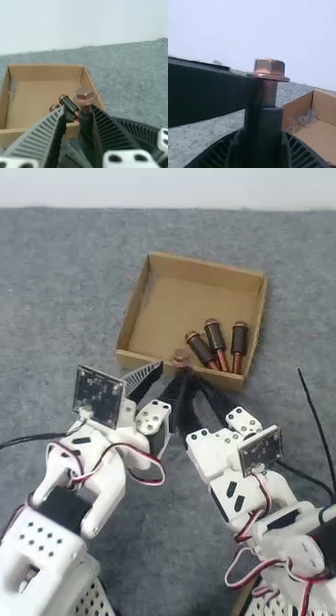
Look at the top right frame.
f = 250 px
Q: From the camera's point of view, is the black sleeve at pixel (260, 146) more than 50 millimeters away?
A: Yes
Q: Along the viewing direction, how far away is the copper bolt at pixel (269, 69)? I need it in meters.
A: 0.123 meters
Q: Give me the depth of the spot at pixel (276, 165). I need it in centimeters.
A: 12.2 centimeters
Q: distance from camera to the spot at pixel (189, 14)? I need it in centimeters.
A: 61.1 centimeters
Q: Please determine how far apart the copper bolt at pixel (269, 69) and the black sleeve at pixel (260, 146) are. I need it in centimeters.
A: 3.7 centimeters
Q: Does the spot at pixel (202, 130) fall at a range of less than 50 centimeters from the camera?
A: Yes
